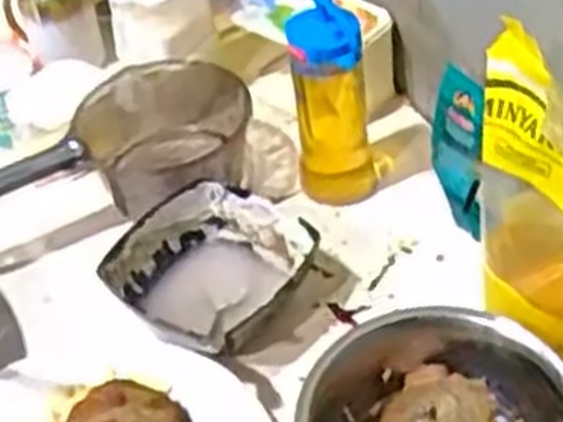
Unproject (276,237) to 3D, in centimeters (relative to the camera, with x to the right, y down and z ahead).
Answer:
(-0.3, 2.1, 88.3)

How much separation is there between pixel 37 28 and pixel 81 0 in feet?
0.214

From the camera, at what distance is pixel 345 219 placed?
958 mm

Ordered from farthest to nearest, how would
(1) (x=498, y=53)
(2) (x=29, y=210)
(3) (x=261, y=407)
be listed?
(2) (x=29, y=210), (3) (x=261, y=407), (1) (x=498, y=53)

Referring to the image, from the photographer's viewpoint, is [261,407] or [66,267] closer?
[261,407]

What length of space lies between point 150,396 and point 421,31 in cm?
41.7

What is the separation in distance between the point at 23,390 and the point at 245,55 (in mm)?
435

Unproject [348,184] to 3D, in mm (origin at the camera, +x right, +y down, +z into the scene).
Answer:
(60, -24, 962)

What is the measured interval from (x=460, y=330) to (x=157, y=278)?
25.6 cm

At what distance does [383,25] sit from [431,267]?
25.6cm

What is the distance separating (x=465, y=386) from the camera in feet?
2.484

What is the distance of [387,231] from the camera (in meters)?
0.925

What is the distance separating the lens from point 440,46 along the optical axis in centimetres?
95.4

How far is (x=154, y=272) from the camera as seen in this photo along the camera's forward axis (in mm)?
881

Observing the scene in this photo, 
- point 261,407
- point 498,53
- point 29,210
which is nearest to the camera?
point 498,53

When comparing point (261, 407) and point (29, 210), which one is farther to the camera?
point (29, 210)

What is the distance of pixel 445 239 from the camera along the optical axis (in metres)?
0.909

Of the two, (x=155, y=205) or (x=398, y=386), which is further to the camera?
(x=155, y=205)

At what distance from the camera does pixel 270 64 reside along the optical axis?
1.096 meters

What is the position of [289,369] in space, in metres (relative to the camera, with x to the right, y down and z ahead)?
(0.007, 0.123, 0.841)

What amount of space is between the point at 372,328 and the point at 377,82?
0.350 m

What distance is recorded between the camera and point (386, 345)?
77.1cm

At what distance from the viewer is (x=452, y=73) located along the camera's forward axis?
859 mm
